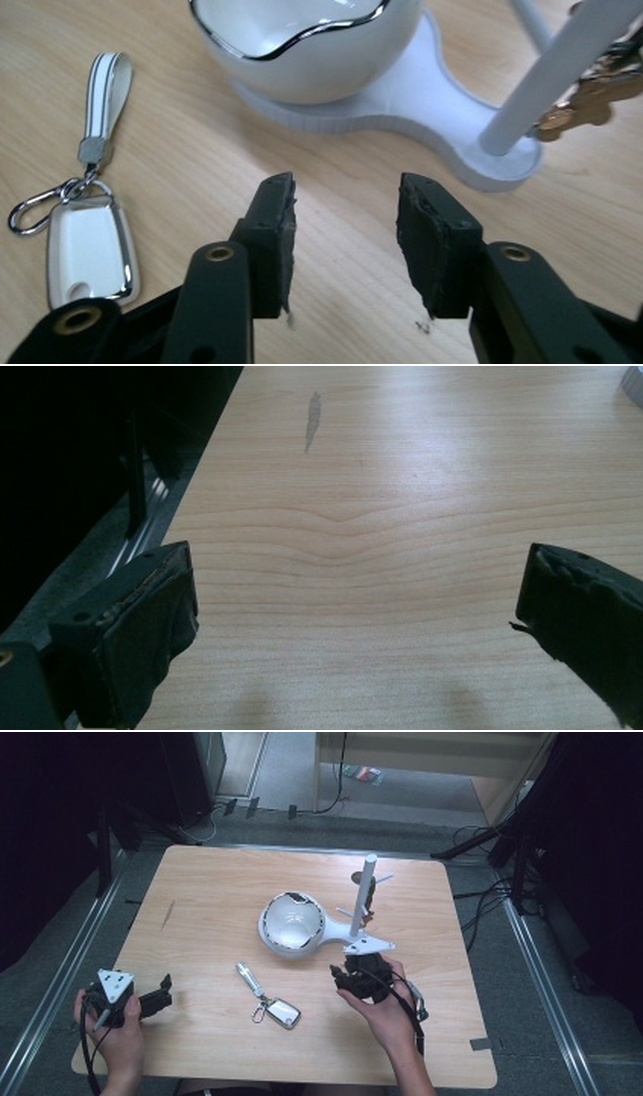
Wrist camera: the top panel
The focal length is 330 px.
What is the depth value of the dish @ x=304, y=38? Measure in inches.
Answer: 5.7 in
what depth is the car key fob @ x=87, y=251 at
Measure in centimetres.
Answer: 17.4 cm
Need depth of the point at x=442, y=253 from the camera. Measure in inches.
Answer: 2.9 in
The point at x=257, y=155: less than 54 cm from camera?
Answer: Yep
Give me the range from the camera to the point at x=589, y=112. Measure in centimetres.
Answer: 16.2 cm
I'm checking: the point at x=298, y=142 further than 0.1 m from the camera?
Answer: Yep
